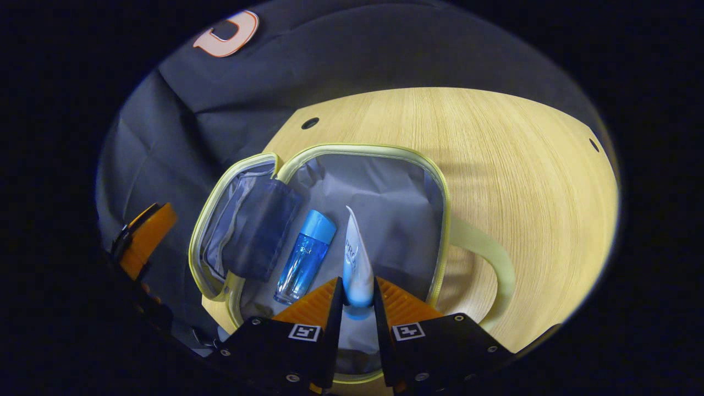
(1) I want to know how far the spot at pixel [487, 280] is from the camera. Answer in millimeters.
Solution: 145mm
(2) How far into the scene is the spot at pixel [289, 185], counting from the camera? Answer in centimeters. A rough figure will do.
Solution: 25cm
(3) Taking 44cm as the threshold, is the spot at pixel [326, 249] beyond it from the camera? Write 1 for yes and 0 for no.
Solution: 0
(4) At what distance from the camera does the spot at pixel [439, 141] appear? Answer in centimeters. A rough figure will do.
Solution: 26cm
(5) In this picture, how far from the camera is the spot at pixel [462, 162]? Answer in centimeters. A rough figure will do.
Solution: 23cm
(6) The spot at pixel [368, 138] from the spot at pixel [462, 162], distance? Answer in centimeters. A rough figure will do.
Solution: 18cm
